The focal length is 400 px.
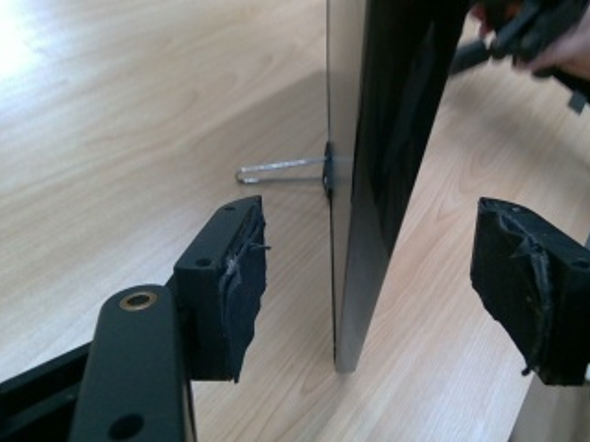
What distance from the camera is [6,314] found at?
231 mm

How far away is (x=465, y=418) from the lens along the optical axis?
0.846 feet

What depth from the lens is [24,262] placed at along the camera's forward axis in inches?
9.70

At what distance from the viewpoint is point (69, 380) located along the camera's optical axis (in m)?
0.068

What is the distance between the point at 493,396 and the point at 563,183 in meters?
0.265

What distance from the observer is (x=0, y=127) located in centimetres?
28.7

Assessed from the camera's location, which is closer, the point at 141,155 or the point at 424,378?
the point at 424,378

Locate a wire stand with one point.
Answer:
(281, 168)

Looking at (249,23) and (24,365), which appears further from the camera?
(249,23)

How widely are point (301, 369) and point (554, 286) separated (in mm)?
202

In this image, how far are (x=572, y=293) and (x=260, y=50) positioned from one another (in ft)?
1.247

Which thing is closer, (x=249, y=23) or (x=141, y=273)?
(x=141, y=273)

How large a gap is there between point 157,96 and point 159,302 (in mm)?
298

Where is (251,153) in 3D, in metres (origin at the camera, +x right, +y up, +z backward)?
(-0.034, 0.054, -0.327)

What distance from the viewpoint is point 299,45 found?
41.1cm

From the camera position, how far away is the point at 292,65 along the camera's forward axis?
0.393 meters

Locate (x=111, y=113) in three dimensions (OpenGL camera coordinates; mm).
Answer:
(-138, 82, -314)

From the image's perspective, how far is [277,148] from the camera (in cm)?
33.5
